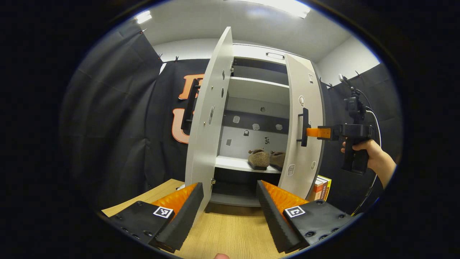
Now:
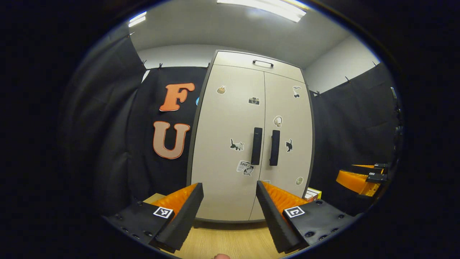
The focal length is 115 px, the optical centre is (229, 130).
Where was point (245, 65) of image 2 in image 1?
[258, 57]
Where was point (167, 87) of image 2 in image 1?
[185, 77]
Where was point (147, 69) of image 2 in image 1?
[164, 62]
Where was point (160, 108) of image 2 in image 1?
[179, 97]
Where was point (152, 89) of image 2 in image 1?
[170, 79]
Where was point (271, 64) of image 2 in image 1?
[283, 56]
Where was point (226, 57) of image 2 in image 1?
[241, 49]
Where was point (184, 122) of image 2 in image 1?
hidden
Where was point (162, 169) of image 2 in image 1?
[179, 154]
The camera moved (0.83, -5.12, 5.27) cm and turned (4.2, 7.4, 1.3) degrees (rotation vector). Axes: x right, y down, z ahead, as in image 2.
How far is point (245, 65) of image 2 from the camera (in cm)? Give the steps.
In image 1: (258, 57)
Lens distortion: too large to triangulate
Depth by eye ≈ 51.3 cm
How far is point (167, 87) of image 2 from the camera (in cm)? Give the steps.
In image 1: (185, 77)
Lens distortion: too large to triangulate
Depth by eye ≈ 92.3 cm
